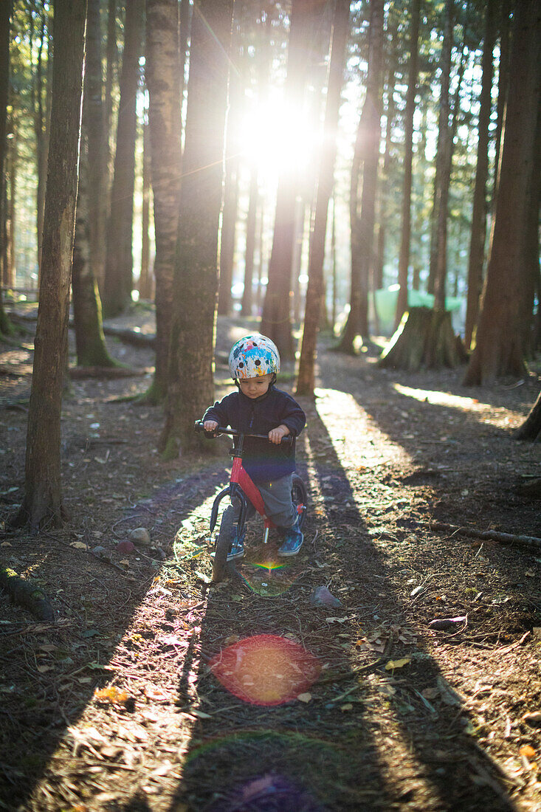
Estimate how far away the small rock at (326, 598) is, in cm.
412.9
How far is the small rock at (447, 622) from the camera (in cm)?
367.6
